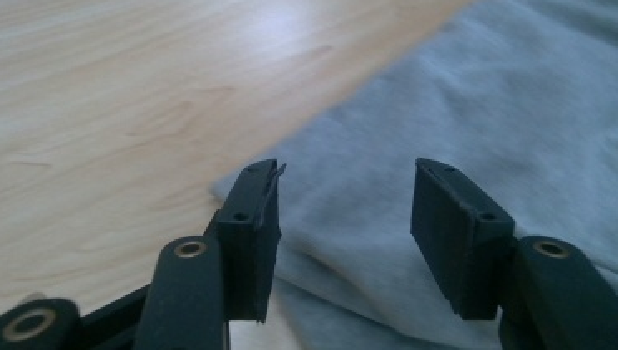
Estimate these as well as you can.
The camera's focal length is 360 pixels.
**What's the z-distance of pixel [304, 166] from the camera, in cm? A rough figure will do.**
about 18 centimetres

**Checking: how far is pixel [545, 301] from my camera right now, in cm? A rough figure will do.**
about 5 centimetres

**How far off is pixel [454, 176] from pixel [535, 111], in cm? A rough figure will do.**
about 16 centimetres

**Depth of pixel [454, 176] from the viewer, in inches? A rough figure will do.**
about 4 inches

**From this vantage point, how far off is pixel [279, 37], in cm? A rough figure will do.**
about 24 centimetres

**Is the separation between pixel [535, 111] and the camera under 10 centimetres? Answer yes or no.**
no

